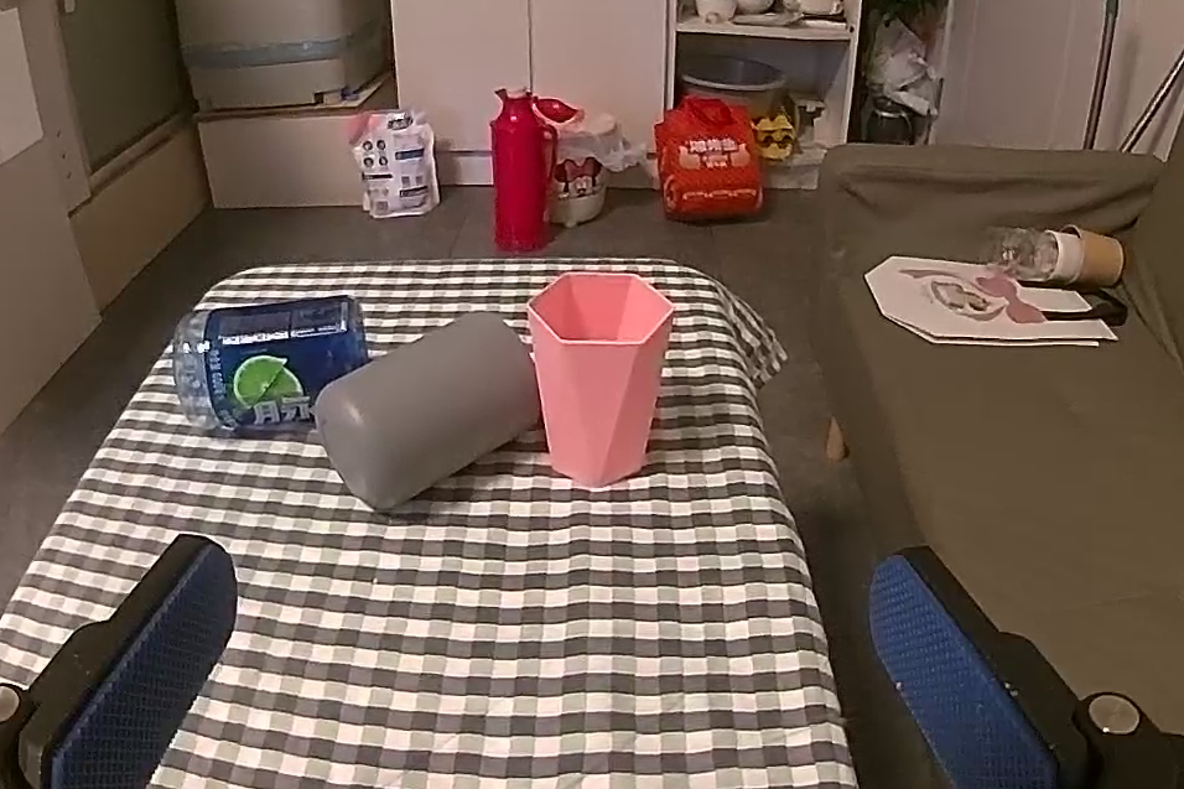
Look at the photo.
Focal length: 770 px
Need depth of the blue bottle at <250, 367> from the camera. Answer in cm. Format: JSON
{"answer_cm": 39.4}
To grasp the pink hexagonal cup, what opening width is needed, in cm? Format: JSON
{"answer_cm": 5.7}
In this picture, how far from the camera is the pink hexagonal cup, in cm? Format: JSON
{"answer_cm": 34.9}
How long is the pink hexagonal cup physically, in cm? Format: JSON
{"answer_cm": 10.9}
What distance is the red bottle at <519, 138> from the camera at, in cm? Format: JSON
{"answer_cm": 154.2}
